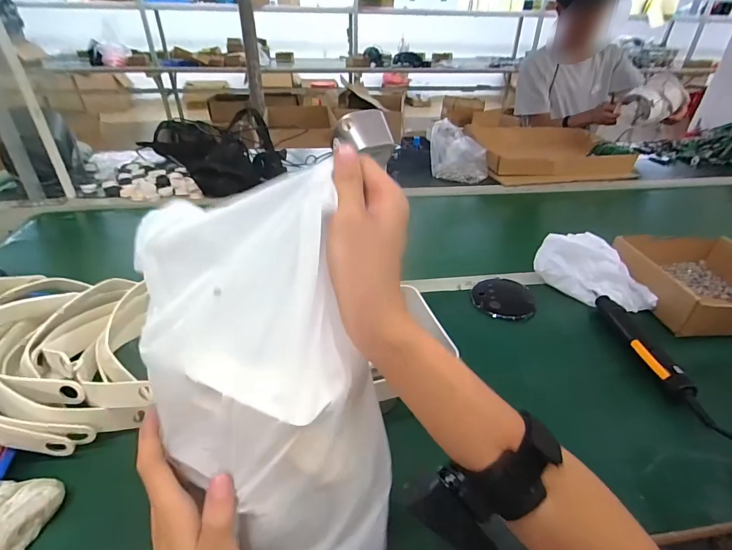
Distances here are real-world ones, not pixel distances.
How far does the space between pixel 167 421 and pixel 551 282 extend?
0.599 meters

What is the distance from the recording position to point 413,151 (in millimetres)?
1214

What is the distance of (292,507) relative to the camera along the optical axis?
26.3cm

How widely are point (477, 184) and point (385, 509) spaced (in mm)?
964

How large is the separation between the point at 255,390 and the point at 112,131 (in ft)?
8.187

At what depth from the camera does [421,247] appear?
1182 millimetres

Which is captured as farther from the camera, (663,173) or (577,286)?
(663,173)

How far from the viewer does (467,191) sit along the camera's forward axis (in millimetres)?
1121

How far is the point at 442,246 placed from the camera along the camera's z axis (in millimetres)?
1184

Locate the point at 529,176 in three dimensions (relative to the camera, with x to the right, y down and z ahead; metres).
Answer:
(0.458, -0.275, 1.087)

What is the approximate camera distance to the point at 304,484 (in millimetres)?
260

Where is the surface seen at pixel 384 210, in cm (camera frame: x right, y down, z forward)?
(1.2, -4.3, 25.7)

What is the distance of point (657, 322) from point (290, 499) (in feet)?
2.005

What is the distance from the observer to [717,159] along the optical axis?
1249 mm

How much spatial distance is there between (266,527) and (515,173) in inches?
41.87

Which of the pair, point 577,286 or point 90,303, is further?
point 577,286

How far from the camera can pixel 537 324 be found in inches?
23.92

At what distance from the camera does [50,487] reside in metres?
0.362

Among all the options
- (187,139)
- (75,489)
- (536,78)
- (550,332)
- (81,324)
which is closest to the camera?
(75,489)

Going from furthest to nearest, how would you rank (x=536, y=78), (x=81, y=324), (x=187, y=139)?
(x=536, y=78), (x=187, y=139), (x=81, y=324)

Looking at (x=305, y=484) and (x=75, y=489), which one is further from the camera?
(x=75, y=489)

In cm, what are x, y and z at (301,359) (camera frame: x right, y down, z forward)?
(-4.1, 5.3, 24.5)

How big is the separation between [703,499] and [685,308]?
0.284m
